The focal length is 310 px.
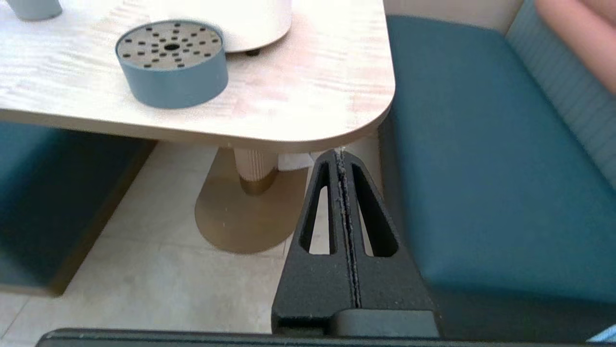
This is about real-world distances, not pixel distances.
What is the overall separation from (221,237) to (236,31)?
2.655ft

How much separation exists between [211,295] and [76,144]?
0.574m

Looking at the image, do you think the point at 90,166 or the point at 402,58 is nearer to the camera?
the point at 90,166

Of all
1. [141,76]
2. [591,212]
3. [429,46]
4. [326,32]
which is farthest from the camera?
[429,46]

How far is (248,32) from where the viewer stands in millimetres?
421

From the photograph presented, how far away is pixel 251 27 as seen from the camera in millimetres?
419

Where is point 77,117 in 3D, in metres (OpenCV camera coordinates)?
(-0.259, -0.063, 0.348)

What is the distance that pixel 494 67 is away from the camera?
1.091m

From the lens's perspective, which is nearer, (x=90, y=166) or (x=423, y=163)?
(x=423, y=163)

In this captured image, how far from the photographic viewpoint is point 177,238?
1.069m

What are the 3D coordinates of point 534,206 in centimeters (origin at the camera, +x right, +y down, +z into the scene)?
(51.1, 7.3, 69.9)

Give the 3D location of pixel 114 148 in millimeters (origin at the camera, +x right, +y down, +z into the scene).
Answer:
(-646, -85, 1037)

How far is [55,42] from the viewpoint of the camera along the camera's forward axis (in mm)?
444

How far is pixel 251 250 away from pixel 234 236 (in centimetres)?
8.3

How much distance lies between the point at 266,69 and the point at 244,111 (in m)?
0.096

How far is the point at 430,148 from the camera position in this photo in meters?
0.803

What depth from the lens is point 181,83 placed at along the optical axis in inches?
13.69

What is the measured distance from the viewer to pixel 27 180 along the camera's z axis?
720 millimetres

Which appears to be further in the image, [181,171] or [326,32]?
[181,171]

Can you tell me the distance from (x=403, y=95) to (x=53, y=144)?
960mm

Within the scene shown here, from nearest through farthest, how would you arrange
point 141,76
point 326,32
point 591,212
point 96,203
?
point 141,76, point 326,32, point 591,212, point 96,203

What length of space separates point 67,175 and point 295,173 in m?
0.747

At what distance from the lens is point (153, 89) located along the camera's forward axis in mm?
348
